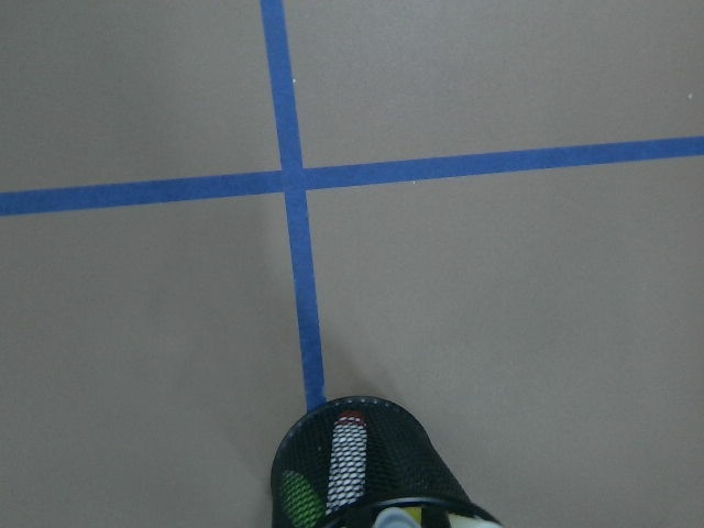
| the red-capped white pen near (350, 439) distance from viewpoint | 0.221 meters |
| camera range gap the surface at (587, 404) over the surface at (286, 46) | 0.039 meters |
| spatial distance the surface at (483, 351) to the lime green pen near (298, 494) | 0.114 meters |
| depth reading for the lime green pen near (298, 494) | 0.201 meters |
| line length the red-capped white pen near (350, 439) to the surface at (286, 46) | 0.177 meters |
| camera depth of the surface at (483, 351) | 0.257 meters |
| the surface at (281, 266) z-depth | 0.238 meters |
